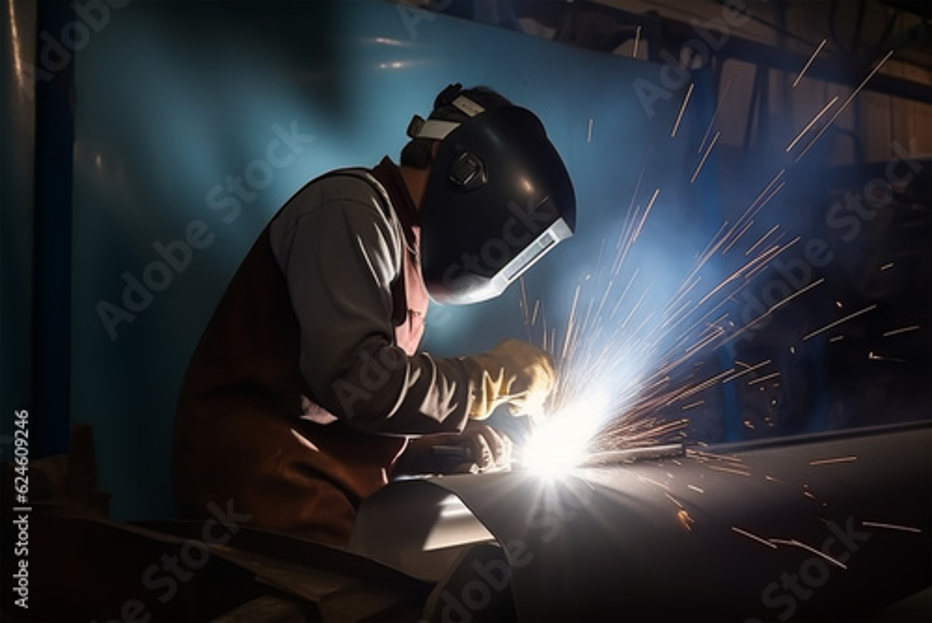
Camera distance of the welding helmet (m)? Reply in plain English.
That's 2.37 m.
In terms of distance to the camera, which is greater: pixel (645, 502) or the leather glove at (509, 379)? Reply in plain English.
The farther one is the leather glove at (509, 379).
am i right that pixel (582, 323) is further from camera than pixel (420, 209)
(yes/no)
yes
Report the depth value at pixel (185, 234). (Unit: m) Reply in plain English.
Around 2.66 m.
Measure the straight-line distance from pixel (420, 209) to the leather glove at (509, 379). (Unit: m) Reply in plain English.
Looks like 0.32 m.
